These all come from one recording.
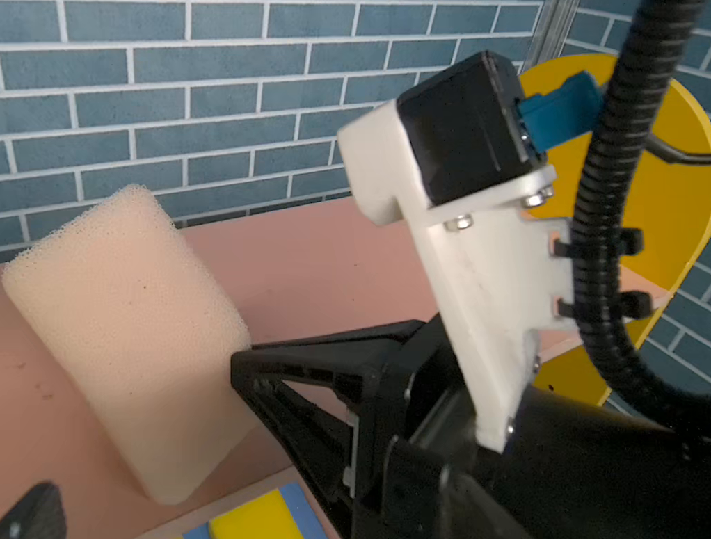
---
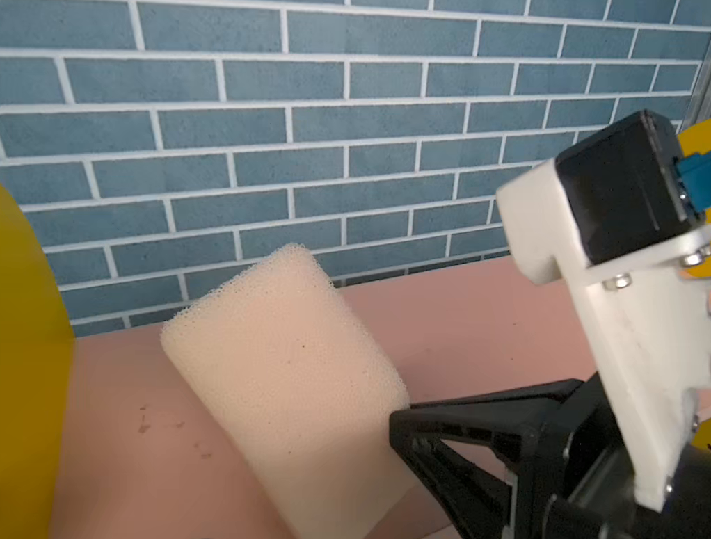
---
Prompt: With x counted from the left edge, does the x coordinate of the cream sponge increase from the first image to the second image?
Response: Yes.

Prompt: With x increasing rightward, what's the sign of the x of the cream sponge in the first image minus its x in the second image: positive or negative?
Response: Negative.

